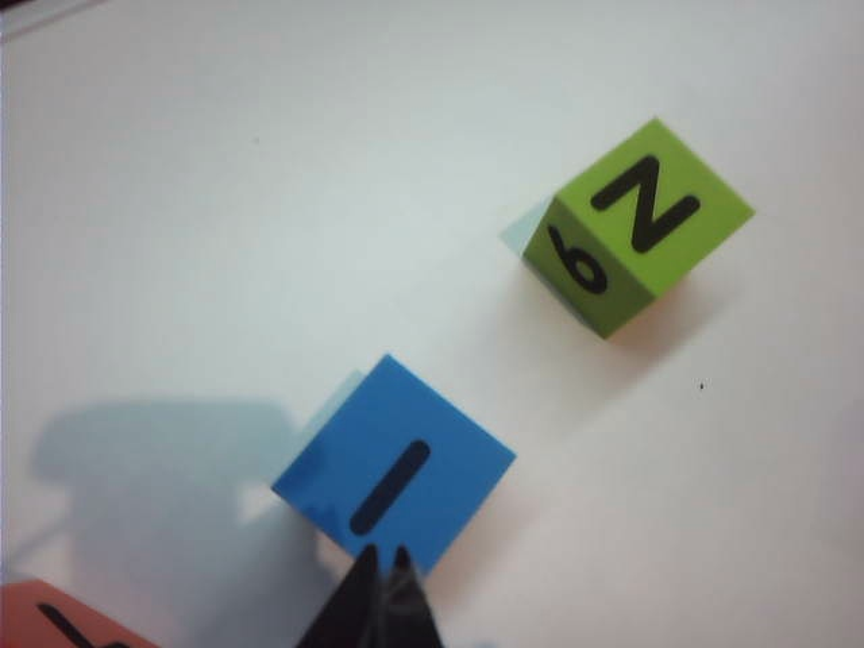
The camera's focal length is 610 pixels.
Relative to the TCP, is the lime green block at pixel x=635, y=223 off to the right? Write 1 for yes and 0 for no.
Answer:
1
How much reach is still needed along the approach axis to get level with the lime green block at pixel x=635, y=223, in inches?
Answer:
about 5.2 inches
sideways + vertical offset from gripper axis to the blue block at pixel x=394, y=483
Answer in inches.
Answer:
0.2 inches left and 1.7 inches down
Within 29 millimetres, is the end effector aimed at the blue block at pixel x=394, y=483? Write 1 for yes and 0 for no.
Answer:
0
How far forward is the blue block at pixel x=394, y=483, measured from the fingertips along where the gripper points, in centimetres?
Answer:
about 6.4 centimetres
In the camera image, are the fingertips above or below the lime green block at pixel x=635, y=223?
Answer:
below
